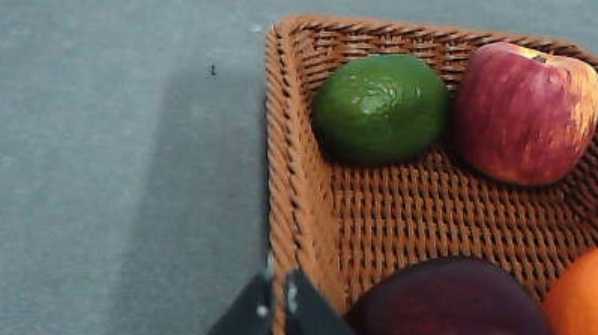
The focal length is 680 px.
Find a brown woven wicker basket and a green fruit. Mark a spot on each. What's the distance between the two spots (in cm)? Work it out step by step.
Brown woven wicker basket: pixel (350, 226), depth ≈ 32.4 cm
Green fruit: pixel (380, 107), depth ≈ 33.9 cm
Offset in the image plane ≈ 5.9 cm
Depth offset = 33.9 - 32.4 = 1.5 cm
Straight-line distance = sqrt(offset in the image plane^2 + depth offset^2) = sqrt(5.9^2 + 1.5^2) = 6.1 cm
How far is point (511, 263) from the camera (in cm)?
31.5
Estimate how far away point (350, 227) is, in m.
0.323
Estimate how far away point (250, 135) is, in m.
0.405
